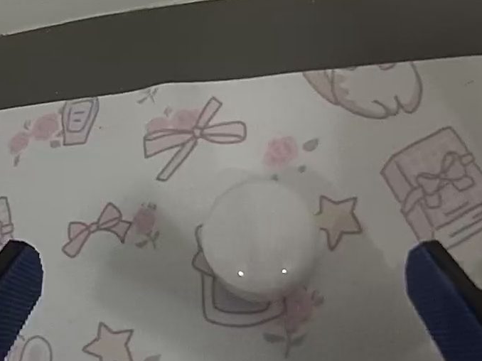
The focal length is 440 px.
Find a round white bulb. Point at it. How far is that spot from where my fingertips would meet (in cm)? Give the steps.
Where the fingertips would meet: pixel (224, 230), depth ~ 13.1 cm
Round white bulb: pixel (259, 232), depth ~ 11.9 cm
Ahead = object depth - fingertip depth = 11.9 - 13.1 = -1.2 cm
Right of the fingertips ~ 1.0 cm
Down from the fingertips ~ -0.3 cm
Total distance = sqrt(ahead**2 + right**2 + down**2) = sqrt((-1.2)**2 + 1.0**2 + (-0.3)**2) = 1.6 cm
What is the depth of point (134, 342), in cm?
12.9
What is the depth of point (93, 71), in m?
0.194
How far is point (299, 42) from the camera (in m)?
0.183
